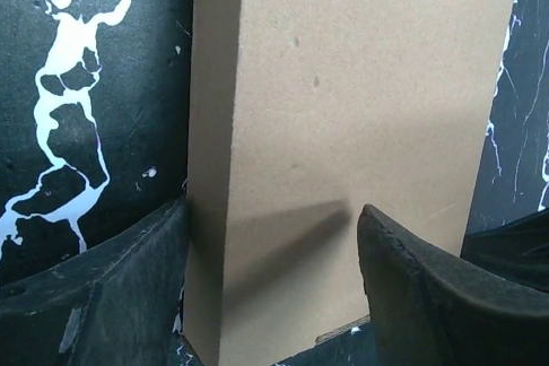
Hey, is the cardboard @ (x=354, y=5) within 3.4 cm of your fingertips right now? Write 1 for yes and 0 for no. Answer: 0
